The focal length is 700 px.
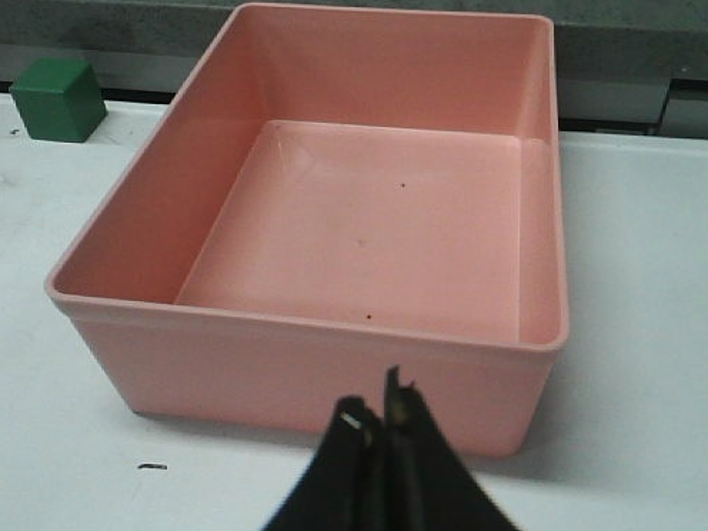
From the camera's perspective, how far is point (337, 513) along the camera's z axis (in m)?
0.079

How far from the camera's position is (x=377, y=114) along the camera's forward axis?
22.99 inches

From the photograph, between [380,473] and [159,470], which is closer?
[380,473]

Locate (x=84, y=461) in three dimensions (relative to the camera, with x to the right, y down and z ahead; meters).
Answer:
(-0.142, 0.103, 0.378)

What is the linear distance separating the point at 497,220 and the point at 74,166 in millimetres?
338

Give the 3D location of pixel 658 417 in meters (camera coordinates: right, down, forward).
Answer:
(0.166, 0.083, 0.383)

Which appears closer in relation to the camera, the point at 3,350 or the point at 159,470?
the point at 159,470

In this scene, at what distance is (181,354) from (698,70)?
43.0 centimetres

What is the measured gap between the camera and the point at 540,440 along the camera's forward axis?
37.5 cm

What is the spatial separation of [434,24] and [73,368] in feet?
1.128

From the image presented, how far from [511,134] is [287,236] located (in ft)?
0.694

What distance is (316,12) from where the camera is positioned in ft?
1.741

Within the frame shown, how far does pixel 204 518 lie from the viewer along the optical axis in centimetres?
35.2

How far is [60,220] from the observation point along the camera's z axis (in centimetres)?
52.4

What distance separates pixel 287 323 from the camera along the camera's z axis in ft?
1.010

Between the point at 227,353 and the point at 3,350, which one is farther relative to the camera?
the point at 3,350

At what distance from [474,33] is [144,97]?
1.006 feet

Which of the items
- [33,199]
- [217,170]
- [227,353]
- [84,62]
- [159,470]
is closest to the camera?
[227,353]

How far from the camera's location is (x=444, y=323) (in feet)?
1.423

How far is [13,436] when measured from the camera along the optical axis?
391 mm

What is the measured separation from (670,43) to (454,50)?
15.7 cm

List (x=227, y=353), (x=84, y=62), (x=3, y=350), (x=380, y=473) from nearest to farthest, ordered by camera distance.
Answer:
(x=380, y=473)
(x=227, y=353)
(x=3, y=350)
(x=84, y=62)

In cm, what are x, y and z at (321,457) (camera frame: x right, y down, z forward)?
(-0.4, 2.5, 9.2)
